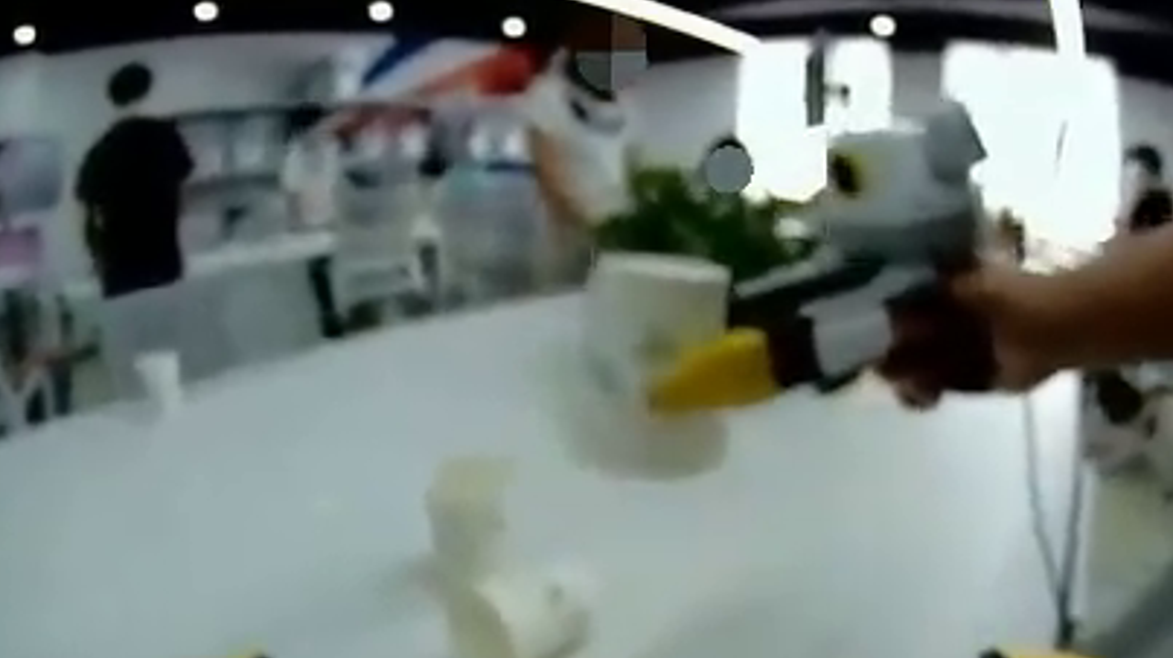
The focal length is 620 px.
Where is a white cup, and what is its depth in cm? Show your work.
Pixel: (467, 496)
Opposite edges: (429, 514), (505, 523)
Apparent span = √((505 - 429)² + (523 - 514)²) = 77 px
Physical span ≈ 6.0 cm
Distance = focal length × physical span / apparent span = 620 × 6.0 / 77 = 48.3 cm
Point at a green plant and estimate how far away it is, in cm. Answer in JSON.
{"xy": [679, 213], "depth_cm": 91.8}
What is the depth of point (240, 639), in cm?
38.0
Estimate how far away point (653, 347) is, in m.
0.248
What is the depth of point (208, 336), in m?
1.047
